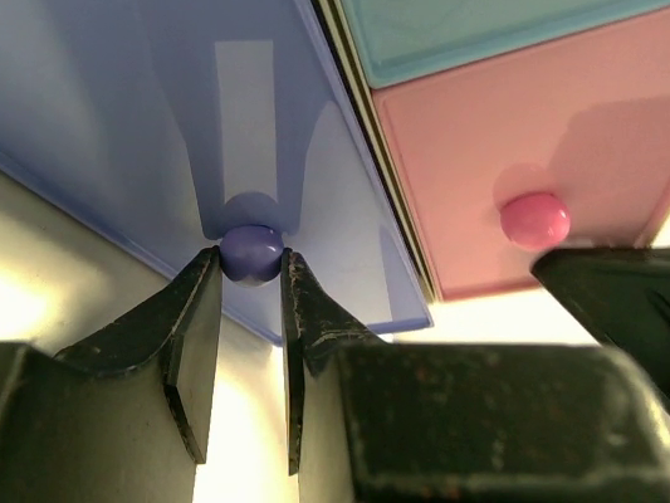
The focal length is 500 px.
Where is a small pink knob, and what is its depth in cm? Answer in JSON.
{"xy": [536, 220], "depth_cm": 15.2}
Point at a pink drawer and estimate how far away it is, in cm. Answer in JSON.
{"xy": [570, 118], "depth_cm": 12.6}
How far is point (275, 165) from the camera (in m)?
0.117
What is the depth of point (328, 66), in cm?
9.6
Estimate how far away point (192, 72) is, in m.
0.094
